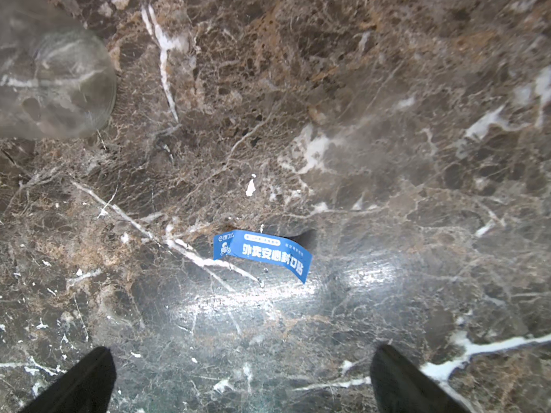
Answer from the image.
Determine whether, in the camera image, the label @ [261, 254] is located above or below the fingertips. above
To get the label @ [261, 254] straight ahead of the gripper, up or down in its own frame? down
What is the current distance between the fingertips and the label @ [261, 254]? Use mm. 99 mm
